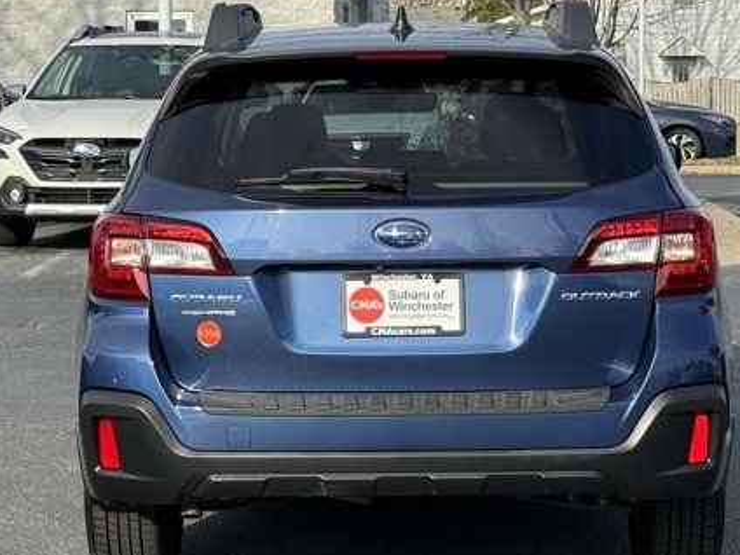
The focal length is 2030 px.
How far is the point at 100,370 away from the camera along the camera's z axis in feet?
18.4

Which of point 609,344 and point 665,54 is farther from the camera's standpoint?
point 665,54

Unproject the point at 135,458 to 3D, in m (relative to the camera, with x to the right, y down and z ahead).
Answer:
(-0.65, 0.50, 5.58)

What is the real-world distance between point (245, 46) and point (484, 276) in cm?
115

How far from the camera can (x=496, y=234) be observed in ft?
17.8

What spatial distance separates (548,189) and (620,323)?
1.37ft

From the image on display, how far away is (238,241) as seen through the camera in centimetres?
546

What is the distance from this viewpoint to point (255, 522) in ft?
23.1

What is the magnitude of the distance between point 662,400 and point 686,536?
2.28 feet

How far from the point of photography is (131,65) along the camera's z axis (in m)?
17.6

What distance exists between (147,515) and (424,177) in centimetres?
133

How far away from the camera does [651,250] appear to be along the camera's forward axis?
552 centimetres

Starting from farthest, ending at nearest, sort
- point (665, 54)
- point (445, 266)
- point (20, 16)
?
1. point (665, 54)
2. point (20, 16)
3. point (445, 266)

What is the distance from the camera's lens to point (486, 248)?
5.41 m

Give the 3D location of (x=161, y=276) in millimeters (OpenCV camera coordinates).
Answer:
(-568, -2, 5530)

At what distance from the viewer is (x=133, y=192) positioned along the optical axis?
5681 mm

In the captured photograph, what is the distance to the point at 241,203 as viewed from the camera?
18.1 ft

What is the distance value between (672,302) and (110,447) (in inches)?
63.1

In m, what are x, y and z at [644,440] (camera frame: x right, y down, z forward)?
(0.75, 0.44, 5.49)

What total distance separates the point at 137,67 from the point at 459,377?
12.6 meters

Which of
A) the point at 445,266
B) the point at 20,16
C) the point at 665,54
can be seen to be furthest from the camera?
the point at 665,54

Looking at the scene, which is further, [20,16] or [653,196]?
[20,16]
